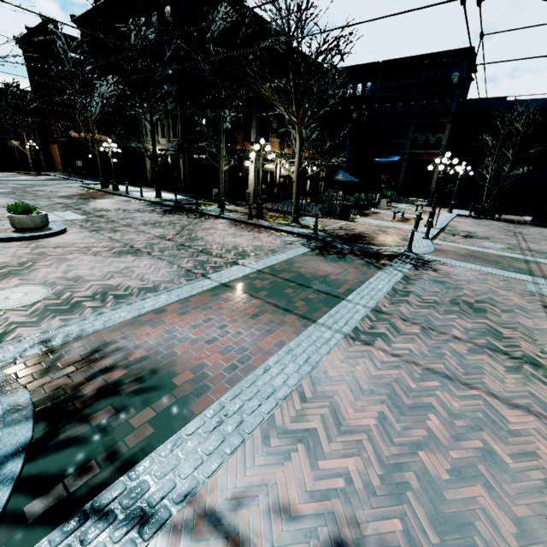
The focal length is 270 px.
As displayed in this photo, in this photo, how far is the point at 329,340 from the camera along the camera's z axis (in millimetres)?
4562

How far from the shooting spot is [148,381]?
3479mm

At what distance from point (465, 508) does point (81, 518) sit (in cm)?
317

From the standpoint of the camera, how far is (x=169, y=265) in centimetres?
740

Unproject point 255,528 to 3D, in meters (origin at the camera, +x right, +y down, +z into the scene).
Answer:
(-0.14, 2.00, 2.14)

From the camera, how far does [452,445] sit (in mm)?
2914

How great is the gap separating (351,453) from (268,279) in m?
4.50

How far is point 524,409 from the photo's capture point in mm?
3438

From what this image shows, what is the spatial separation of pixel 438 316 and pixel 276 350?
11.9 feet

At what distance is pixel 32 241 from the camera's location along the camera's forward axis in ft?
28.3

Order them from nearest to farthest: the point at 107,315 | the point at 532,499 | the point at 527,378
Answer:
the point at 532,499 → the point at 527,378 → the point at 107,315

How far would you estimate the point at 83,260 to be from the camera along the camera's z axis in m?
7.36

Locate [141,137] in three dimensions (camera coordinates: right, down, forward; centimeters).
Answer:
(-1200, -1239, 2486)

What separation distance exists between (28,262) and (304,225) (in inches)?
395

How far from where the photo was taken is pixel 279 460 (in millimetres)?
2656

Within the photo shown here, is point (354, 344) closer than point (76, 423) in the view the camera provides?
No

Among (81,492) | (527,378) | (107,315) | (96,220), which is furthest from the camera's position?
(96,220)

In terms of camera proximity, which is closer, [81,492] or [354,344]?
[81,492]

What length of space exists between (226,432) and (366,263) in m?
6.90

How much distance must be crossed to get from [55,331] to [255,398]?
3.46 meters

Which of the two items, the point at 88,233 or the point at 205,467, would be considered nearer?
the point at 205,467

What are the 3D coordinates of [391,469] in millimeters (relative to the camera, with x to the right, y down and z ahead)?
(1134, 1892, 2639)

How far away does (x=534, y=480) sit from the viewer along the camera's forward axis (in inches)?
103
